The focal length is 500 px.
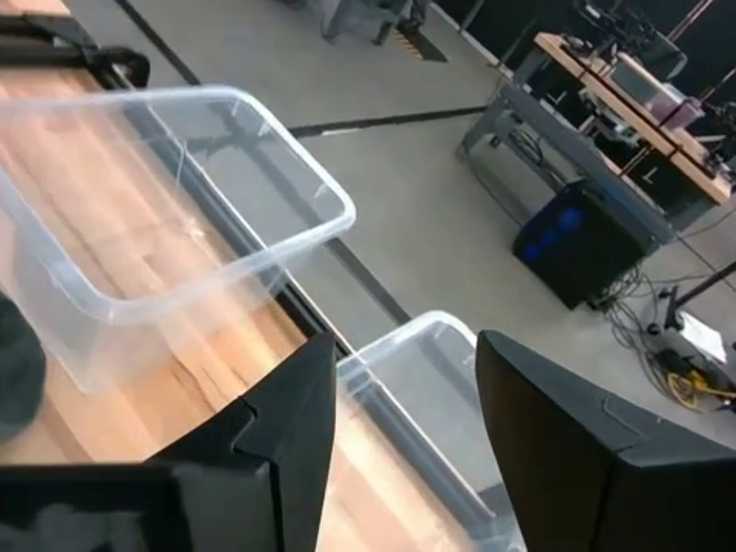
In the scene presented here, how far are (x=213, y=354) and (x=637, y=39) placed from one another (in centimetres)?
330.0

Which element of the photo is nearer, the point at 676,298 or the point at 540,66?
the point at 540,66

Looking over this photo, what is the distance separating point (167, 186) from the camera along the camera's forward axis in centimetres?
56.8

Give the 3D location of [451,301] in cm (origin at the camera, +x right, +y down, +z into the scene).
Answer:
(38.1, 11.5, 228.2)

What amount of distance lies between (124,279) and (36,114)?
6.17 inches

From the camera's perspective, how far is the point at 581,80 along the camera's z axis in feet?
8.862

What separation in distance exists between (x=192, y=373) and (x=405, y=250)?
6.348 ft

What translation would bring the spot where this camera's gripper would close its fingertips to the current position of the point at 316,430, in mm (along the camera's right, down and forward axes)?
(-19, 6, -30)

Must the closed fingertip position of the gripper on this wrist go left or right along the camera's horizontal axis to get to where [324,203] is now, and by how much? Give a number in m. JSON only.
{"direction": "left", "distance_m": 0.051}

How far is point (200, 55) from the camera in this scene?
2.434 meters

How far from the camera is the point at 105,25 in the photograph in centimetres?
223.3

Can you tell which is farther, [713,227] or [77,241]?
[713,227]

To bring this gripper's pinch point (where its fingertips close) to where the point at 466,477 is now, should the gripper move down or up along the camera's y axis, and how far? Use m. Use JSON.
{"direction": "down", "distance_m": 0.187}

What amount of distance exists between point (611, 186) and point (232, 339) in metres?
2.744

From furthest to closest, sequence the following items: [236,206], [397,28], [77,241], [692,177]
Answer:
[397,28] > [692,177] > [236,206] > [77,241]

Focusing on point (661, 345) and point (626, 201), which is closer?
point (626, 201)

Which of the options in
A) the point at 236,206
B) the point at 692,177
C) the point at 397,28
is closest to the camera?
the point at 236,206

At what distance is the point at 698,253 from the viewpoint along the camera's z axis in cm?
415.0

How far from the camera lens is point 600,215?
8.263 feet

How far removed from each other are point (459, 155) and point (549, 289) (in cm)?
106.8

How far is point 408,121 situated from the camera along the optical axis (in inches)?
126.31

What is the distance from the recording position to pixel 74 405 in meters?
0.379

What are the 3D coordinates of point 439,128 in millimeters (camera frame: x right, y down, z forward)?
(485, -1007, 3392)

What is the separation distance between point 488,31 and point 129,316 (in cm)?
543.6

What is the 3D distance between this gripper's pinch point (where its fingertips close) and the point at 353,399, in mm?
417

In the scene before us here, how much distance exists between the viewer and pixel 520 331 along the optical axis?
2.421 m

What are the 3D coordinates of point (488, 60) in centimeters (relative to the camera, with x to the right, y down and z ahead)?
(123.1, -220.3, 507.1)
